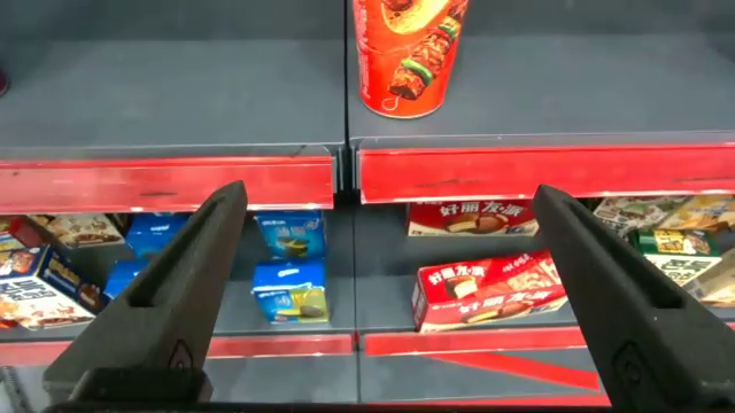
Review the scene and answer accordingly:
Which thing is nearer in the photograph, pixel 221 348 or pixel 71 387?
pixel 71 387

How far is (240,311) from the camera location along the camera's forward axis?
555 millimetres

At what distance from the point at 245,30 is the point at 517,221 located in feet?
1.52

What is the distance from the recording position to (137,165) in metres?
0.26

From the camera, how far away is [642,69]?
30.3 cm

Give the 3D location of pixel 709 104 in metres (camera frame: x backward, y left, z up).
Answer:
(-0.276, -0.255, 0.075)

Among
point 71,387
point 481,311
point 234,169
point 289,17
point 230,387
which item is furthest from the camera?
point 230,387

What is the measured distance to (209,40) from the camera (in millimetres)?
331

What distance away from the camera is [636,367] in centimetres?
7.7

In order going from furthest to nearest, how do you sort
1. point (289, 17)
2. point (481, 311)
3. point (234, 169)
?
point (481, 311) → point (289, 17) → point (234, 169)

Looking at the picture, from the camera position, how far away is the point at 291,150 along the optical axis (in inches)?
10.23

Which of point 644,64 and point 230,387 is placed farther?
point 230,387

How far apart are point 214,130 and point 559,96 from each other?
0.26m

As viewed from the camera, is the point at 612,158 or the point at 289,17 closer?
the point at 612,158

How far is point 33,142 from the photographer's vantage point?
25.8cm

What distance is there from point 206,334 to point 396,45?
0.19 m

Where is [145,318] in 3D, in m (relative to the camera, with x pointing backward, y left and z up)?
(-0.073, 0.043, -0.022)

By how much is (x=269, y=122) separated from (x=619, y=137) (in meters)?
0.25

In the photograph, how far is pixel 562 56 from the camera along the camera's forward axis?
31.2cm

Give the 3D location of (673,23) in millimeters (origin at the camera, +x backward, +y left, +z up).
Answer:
(-339, -280, 166)

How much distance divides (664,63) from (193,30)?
40.6 cm

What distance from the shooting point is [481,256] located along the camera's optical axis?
60.2 centimetres
